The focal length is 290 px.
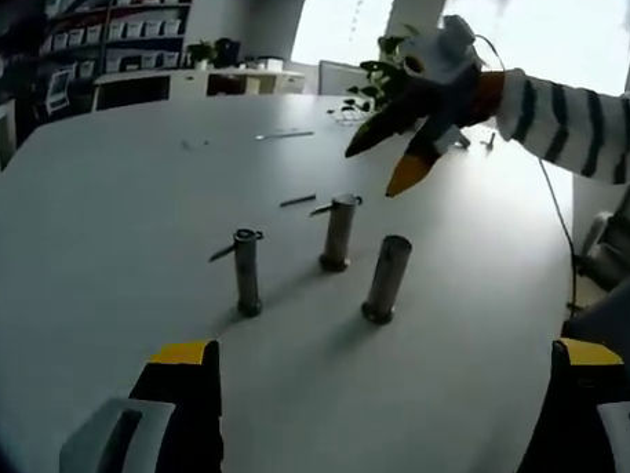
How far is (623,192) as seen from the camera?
125.6 centimetres

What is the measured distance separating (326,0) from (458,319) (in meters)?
4.318

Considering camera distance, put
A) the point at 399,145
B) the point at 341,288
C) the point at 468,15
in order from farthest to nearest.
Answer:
the point at 468,15 → the point at 399,145 → the point at 341,288

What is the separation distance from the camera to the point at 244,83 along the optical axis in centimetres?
334.0

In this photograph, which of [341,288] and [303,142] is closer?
[341,288]

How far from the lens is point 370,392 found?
157mm

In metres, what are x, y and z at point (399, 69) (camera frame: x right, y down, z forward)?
(0.233, -0.504, 0.752)

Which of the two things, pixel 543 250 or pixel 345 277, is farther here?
pixel 543 250

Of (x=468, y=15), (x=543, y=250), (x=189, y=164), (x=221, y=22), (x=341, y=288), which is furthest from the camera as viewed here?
(x=221, y=22)

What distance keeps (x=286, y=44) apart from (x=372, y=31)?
1.698 m

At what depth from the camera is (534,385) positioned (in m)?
0.149

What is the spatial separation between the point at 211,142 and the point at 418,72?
391mm

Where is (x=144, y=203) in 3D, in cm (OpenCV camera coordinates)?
(-20.6, -3.4, 30.4)

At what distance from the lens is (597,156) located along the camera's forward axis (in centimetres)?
19.3

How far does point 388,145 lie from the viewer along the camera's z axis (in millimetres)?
646

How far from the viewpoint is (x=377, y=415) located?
0.470 ft

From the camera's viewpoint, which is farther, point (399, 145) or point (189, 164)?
point (399, 145)

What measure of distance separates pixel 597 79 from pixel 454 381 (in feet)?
8.483

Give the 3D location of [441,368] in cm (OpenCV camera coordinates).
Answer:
(8.1, 9.2, 17.1)

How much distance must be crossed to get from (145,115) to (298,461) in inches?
33.14

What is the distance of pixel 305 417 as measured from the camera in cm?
14.1

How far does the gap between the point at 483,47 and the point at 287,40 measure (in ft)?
10.019

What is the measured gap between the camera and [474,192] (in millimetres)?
469
